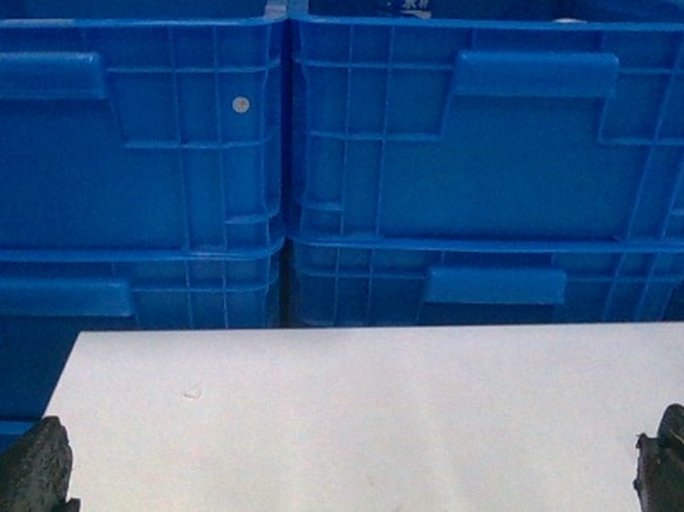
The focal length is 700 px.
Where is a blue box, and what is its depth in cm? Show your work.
Location: (460, 283)
Endpoints: (291, 281), (677, 285)
Span in the image = √((677 − 291)² + (285 − 281)²) = 386 px
True span ≈ 30.1 cm
Distance from the camera = focal length × true span / span in the image = 700 × 30.1 / 386 = 54.6 cm
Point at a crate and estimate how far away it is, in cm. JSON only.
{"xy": [42, 102], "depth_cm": 43.1}
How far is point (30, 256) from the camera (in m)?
0.48
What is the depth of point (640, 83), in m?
0.46
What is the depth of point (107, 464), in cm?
39.5
